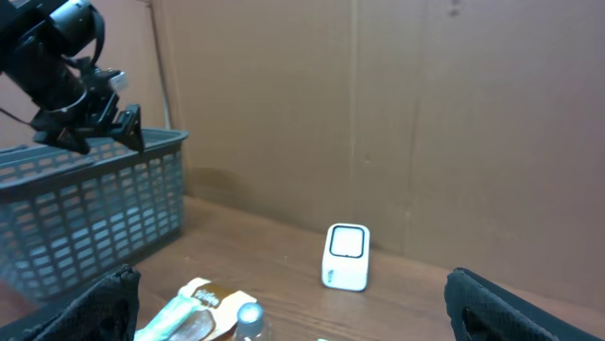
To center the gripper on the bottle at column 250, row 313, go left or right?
Left
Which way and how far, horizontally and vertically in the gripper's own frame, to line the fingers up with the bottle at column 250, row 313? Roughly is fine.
Left 6 cm / down 23 cm
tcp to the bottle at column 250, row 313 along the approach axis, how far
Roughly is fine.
19 cm
